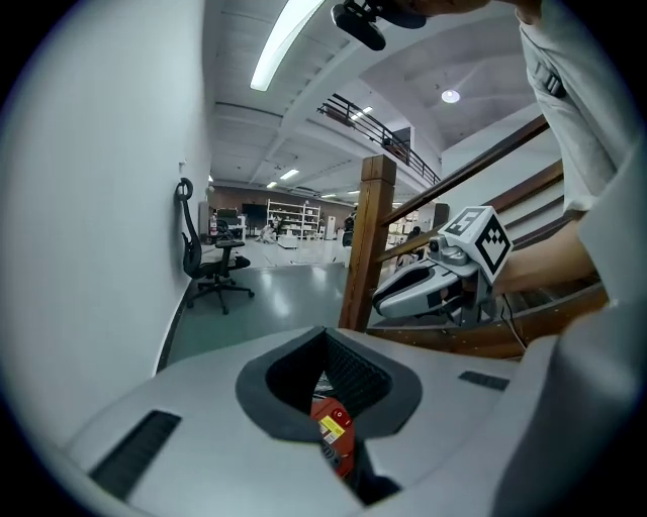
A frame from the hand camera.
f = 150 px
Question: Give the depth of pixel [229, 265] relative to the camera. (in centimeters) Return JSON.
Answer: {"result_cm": 122.7}

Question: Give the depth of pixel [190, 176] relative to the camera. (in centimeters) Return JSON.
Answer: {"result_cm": 124.7}

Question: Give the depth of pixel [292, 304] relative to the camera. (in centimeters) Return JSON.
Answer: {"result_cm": 161.6}

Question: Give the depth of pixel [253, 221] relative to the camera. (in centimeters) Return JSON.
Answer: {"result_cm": 570.4}

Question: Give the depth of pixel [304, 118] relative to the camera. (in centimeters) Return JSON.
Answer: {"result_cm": 176.4}

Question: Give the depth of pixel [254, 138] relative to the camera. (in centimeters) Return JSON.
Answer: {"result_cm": 271.4}

